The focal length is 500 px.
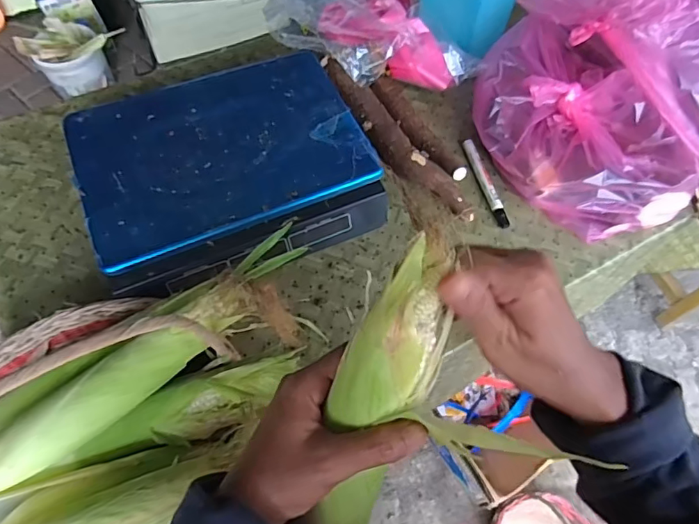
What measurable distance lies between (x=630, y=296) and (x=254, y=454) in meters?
1.486

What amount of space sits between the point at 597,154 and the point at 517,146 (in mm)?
98

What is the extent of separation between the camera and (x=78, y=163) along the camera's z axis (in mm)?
571

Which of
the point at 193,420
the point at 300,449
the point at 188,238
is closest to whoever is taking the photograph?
the point at 300,449

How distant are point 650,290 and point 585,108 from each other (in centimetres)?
104.9

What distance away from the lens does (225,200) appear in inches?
21.68

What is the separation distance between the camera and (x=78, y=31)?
5.379 feet

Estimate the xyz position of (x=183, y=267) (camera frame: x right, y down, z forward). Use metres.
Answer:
(-0.180, 0.006, 0.551)

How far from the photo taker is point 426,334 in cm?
26.1

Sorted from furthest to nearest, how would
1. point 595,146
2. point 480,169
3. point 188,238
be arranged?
point 480,169 > point 595,146 > point 188,238

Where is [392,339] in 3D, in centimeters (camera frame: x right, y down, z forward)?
(2.2, 3.9, 25.5)

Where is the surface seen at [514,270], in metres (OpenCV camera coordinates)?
(0.087, 0.004, 0.258)

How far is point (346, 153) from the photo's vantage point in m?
0.586

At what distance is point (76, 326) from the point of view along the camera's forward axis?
536mm

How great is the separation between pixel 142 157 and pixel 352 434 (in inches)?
17.35

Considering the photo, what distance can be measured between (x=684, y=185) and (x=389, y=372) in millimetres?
533

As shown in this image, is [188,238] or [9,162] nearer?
[188,238]

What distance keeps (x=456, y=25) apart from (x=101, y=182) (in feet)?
1.751

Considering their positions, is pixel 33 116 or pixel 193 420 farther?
pixel 33 116

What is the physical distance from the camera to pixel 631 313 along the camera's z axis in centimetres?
144.9

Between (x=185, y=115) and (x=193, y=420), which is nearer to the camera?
(x=193, y=420)

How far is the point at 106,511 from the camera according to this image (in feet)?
1.301

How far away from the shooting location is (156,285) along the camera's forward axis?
54.9cm
